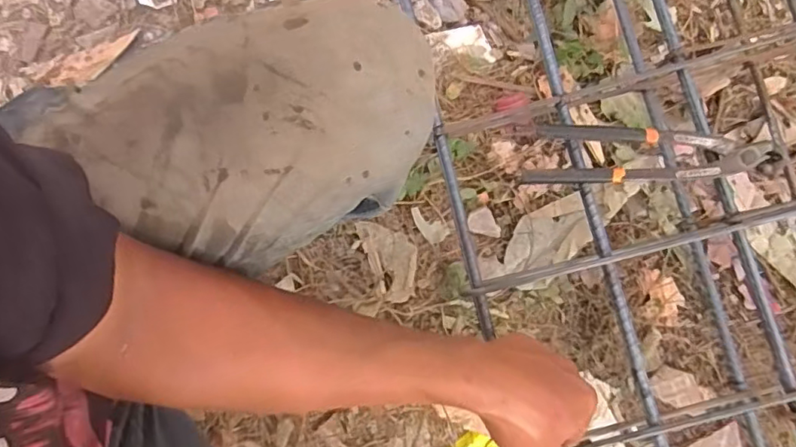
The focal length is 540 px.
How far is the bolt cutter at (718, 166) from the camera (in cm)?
45.6
